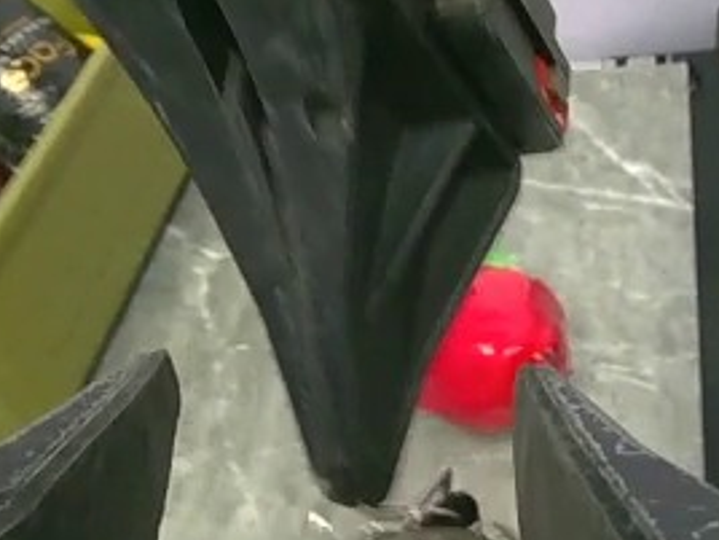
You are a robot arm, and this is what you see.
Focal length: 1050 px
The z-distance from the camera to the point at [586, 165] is 0.71 m.
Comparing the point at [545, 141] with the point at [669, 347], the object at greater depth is the point at [669, 347].
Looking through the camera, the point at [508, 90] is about 0.21 m away.
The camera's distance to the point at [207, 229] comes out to 0.75 m.
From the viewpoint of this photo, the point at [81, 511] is 0.11 m away.
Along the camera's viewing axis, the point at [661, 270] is 0.64 m out.
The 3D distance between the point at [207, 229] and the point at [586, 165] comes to 0.27 m.
